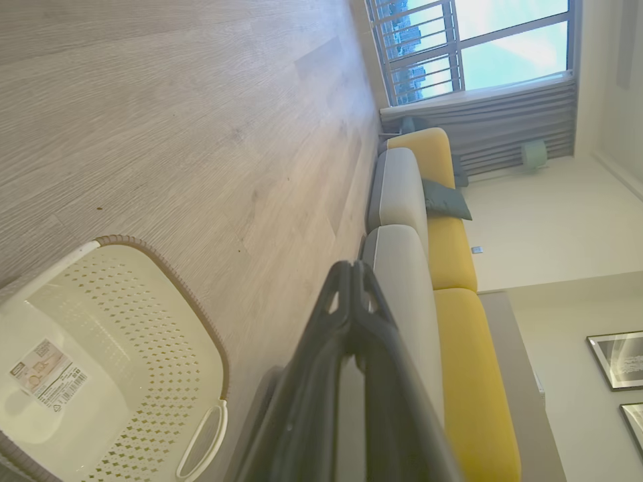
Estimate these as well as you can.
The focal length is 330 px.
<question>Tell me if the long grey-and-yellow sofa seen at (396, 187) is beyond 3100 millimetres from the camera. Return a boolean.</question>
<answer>false</answer>
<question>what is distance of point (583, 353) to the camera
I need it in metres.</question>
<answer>2.166 metres</answer>
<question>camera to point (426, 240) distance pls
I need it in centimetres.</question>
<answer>230.5 centimetres</answer>
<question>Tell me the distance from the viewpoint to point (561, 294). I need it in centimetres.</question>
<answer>243.5 centimetres</answer>
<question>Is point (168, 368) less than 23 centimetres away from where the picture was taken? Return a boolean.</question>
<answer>false</answer>
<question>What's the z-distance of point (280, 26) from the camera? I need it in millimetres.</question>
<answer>1386 millimetres</answer>
